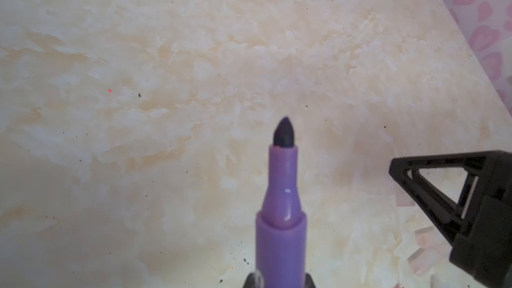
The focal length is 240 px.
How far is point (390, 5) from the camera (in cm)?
46.8
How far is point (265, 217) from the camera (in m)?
0.067
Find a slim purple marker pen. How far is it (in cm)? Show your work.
Pixel: (280, 219)
Endpoints: (256, 240), (305, 241)
Span in pixels = √((305 - 256)² + (241 - 240)²) = 49 px
Real span ≈ 1.4 cm
Distance = focal length × real span / span in pixels = 240 × 1.4 / 49 = 6.9 cm
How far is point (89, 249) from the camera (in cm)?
18.0
